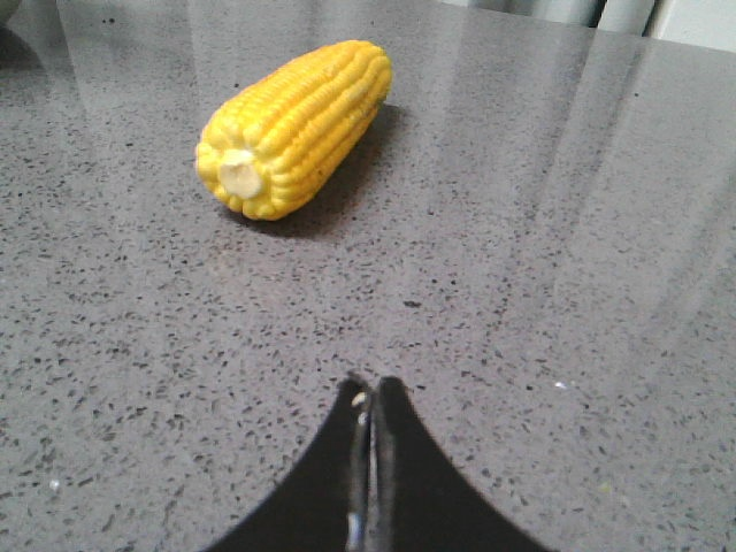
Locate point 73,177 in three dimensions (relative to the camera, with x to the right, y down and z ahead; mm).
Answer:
(-129, -37, 244)

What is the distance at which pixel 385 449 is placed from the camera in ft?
0.283

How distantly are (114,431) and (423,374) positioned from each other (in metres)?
0.090

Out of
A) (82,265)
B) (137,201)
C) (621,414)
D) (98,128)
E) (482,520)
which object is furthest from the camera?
(98,128)

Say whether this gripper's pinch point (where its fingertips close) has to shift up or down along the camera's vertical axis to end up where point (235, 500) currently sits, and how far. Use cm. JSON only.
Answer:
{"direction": "down", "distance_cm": 2.6}

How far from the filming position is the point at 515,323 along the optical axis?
0.203m

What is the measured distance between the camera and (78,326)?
17.8cm

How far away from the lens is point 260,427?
156mm

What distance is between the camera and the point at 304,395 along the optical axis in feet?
0.545

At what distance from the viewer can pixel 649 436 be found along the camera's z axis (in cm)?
17.0

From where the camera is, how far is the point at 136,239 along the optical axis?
8.48 inches

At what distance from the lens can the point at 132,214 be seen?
0.749 ft

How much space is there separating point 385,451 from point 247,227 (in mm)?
160

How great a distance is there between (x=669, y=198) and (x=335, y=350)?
0.212m

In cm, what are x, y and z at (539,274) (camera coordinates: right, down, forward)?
(6.8, 0.4, 22.9)

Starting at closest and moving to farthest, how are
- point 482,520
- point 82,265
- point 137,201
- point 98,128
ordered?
point 482,520 → point 82,265 → point 137,201 → point 98,128

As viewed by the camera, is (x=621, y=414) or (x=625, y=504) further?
(x=621, y=414)

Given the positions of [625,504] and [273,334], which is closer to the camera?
[625,504]

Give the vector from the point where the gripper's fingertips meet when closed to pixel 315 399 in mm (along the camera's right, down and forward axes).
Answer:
(-17, 8, 48)

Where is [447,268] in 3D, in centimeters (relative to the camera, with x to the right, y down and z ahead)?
(3.0, 0.2, 22.4)

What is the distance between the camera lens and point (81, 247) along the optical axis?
20.8 cm

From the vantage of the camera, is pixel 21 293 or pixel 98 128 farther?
pixel 98 128

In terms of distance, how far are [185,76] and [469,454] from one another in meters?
0.294

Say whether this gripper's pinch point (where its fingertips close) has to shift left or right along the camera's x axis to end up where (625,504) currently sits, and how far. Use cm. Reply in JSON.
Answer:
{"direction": "right", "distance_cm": 6.6}

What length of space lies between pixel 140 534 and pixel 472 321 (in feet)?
0.397

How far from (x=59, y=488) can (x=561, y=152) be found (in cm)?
29.1

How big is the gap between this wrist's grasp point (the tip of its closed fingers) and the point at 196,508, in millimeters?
54
